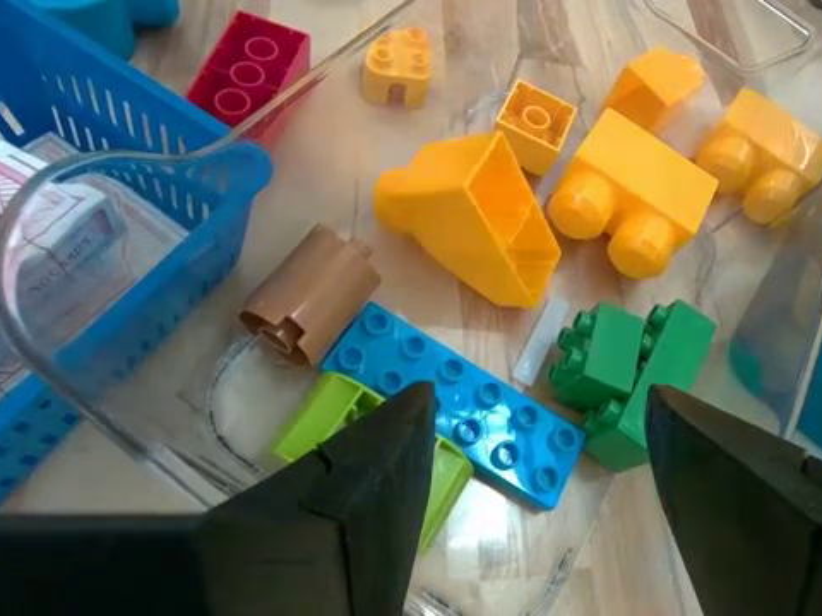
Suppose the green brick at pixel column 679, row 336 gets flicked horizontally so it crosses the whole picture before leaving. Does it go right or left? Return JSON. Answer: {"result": "left"}
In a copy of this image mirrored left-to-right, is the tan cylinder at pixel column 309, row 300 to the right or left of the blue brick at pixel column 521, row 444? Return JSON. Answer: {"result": "right"}
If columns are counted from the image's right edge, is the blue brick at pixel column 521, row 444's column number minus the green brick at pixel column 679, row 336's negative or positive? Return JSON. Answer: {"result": "positive"}
